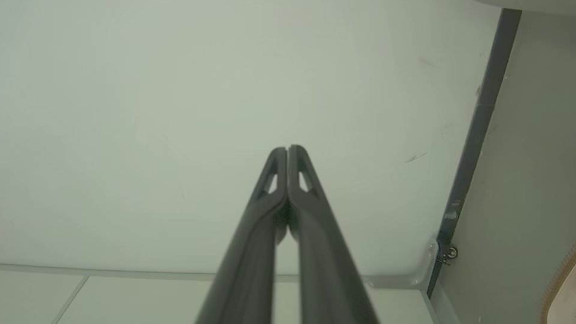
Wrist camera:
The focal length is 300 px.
**Question:** Which one is more in the foreground, the spot at pixel (325, 128) or the spot at pixel (395, 213)? Answer in a sentence.
**Answer:** Of the spot at pixel (325, 128) and the spot at pixel (395, 213), nearest the camera position is the spot at pixel (325, 128).

**Question:** Which one is more in the foreground, the spot at pixel (260, 150) or the spot at pixel (124, 287)? Answer in a sentence.
**Answer:** Of the spot at pixel (260, 150) and the spot at pixel (124, 287), nearest the camera position is the spot at pixel (260, 150).

**Question:** Roughly how far is the spot at pixel (395, 213) from the spot at pixel (124, 287) in the actual scene in inches? Answer in a sentence.
**Answer:** The real-world distance between the spot at pixel (395, 213) and the spot at pixel (124, 287) is approximately 40.0 inches.

**Question:** The spot at pixel (496, 209) is how far from the camera in inches? Answer in a sentence.
**Answer:** The range from the camera to the spot at pixel (496, 209) is 31.2 inches.

**Question:** I want to know how far the spot at pixel (439, 91) is from the spot at pixel (496, 209). Measure in inches. Answer in a sentence.
**Answer:** The spot at pixel (439, 91) and the spot at pixel (496, 209) sit about 13.9 inches from each other.

